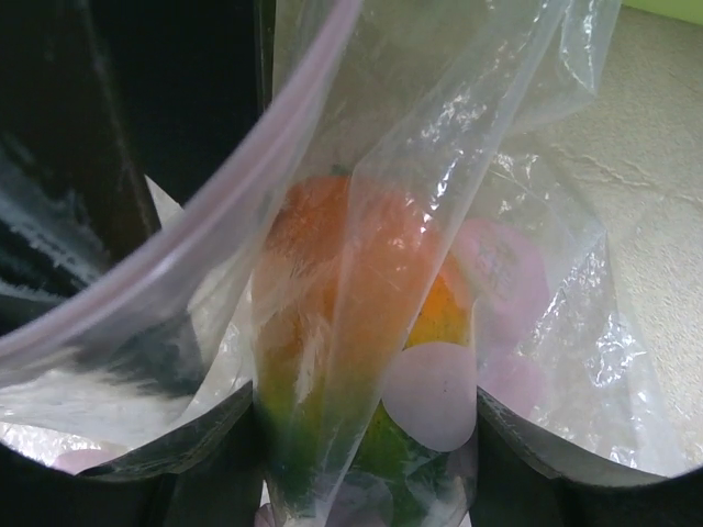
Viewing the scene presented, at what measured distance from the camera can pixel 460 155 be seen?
0.154 m

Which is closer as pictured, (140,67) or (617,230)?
(140,67)

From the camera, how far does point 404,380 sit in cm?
10.2

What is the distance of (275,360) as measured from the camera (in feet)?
0.364

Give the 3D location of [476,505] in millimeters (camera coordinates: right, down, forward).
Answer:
(29, 57, 110)

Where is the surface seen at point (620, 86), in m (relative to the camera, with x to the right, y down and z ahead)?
(0.085, -0.056, 0.147)

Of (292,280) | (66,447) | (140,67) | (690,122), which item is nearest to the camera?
(140,67)

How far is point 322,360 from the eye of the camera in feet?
0.341

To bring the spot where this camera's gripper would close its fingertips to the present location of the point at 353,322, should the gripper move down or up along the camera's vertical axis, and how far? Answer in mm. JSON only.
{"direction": "up", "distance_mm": 25}

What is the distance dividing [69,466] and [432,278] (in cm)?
16.5

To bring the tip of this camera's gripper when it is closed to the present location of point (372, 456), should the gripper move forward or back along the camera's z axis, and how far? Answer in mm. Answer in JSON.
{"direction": "back", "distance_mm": 41}

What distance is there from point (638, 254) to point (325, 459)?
12.2 cm

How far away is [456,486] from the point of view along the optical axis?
107 millimetres

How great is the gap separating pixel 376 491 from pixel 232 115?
0.280 feet

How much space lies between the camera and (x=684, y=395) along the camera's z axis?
159 millimetres

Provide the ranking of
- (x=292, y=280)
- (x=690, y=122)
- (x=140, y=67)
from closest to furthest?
(x=140, y=67) → (x=292, y=280) → (x=690, y=122)

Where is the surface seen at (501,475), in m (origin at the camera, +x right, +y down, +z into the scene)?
(0.029, 0.041, 0.090)

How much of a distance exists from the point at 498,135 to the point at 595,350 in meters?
0.081

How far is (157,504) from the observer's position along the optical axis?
0.062 metres

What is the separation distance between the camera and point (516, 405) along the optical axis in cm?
16.6

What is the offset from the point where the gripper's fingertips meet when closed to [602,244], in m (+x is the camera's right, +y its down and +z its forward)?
(0.079, -0.044, 0.009)

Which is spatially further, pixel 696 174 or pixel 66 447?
pixel 66 447

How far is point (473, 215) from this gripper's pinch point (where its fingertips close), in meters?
0.068

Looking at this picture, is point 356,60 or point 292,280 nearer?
point 292,280

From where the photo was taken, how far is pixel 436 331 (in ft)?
0.336
